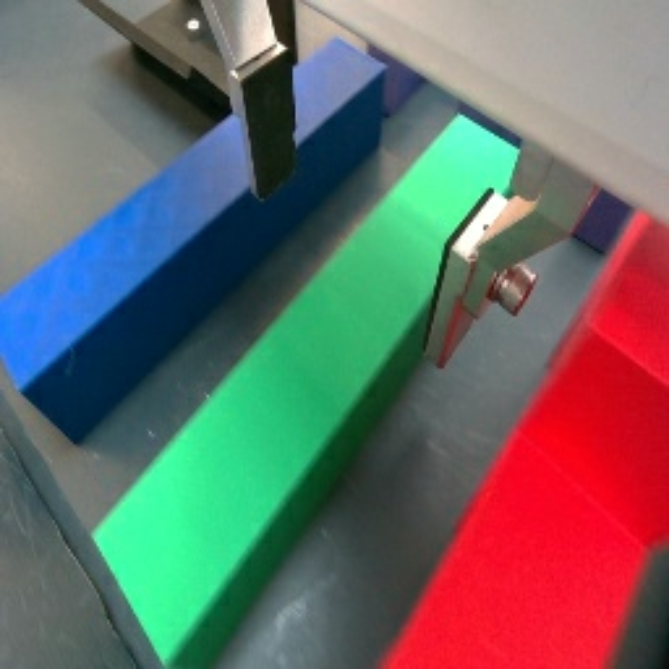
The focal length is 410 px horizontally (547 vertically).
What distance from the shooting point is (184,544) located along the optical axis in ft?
0.384

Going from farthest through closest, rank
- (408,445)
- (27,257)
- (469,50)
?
1. (27,257)
2. (408,445)
3. (469,50)

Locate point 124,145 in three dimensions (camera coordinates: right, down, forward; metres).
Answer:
(-0.129, -0.090, 0.257)

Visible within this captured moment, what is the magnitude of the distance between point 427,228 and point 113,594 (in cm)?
15.8

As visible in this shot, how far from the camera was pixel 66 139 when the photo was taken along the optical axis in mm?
261

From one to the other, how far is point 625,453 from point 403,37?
0.239 ft

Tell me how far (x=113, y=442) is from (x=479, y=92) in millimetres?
168

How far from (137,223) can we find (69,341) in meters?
0.047

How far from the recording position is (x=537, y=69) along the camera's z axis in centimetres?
6.0

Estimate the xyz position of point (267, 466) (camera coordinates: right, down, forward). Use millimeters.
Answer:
(-18, 31, 126)

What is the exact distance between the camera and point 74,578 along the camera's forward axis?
0.459ft

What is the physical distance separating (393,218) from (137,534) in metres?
0.126

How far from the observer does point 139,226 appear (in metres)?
0.172

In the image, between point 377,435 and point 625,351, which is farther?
point 377,435

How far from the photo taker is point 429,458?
0.538 feet

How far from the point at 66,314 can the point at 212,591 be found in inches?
3.88

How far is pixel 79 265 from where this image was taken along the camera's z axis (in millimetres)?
164

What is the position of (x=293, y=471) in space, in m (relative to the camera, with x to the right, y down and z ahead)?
(-0.010, 0.032, 0.125)

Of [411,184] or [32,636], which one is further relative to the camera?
[411,184]

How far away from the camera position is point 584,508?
0.089 m

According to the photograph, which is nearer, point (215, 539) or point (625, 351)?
point (625, 351)

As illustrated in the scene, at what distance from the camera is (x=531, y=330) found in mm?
188

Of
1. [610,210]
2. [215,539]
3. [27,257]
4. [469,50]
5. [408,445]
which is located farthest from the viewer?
[27,257]
